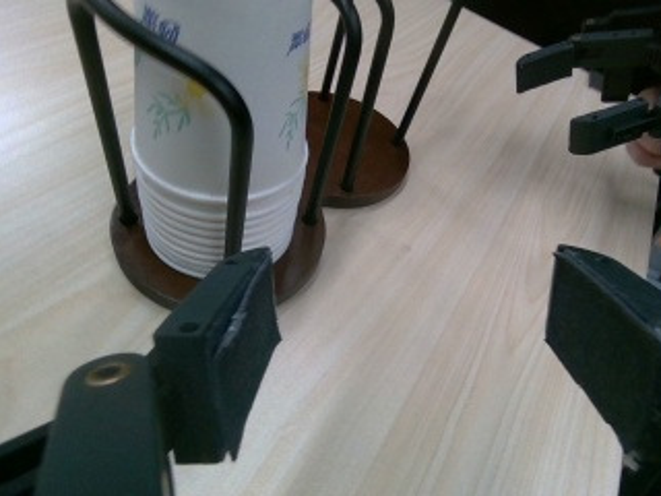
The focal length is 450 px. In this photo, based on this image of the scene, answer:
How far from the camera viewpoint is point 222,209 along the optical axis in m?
0.179

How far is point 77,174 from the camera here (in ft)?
0.842

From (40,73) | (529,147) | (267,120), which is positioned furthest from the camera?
(529,147)

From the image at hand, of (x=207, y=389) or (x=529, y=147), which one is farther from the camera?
(x=529, y=147)

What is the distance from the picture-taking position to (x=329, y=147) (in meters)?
0.211

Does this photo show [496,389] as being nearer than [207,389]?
No

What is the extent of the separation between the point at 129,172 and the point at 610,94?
0.317 m

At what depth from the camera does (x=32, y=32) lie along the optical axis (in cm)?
32.5

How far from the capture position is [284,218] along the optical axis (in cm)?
20.4

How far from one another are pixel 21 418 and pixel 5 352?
3.0cm

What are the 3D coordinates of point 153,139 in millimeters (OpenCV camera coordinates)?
(-63, -39, 166)

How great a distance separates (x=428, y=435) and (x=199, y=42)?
180 millimetres

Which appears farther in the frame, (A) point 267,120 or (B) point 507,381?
(B) point 507,381

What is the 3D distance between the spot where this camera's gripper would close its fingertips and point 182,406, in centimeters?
6.2

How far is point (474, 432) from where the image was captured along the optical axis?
205mm

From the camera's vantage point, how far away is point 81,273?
0.720ft

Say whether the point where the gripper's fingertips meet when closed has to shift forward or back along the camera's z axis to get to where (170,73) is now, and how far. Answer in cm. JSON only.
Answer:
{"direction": "forward", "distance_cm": 3.2}

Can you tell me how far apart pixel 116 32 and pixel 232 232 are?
0.071 meters

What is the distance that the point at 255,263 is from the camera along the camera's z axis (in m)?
0.093

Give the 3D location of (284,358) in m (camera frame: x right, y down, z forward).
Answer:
(-0.021, 0.051, 0.211)

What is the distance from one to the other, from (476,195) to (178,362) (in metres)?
0.281

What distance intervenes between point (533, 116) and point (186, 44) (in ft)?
1.174

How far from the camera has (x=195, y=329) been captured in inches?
2.76

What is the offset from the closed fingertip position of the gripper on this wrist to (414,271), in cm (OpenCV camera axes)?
(2.9, 0.6, 14.7)

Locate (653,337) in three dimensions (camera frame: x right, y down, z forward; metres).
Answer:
(0.049, 0.014, 0.063)

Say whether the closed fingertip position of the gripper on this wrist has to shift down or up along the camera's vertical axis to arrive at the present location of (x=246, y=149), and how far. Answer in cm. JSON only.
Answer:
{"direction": "up", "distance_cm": 3.7}

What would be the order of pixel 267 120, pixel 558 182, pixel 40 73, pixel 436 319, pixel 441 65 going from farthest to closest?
pixel 441 65 > pixel 558 182 > pixel 40 73 > pixel 436 319 > pixel 267 120
